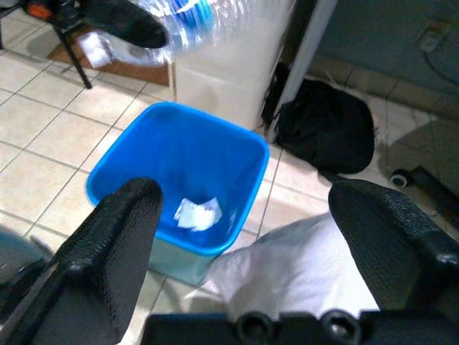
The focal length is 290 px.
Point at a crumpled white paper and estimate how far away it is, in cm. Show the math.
Position in the image: (197, 213)
Opposite edges: (197, 204), (197, 231)
Apparent size = 231 - 204 = 27 px
Real size ~ 7.4 cm
Depth = focal length * real size / apparent size = 290 * 7.4 / 27 = 79.5 cm
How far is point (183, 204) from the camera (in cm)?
78.7
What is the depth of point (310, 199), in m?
0.888
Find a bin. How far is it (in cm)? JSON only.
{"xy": [115, 169], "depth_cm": 51.5}
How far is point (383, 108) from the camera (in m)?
1.171
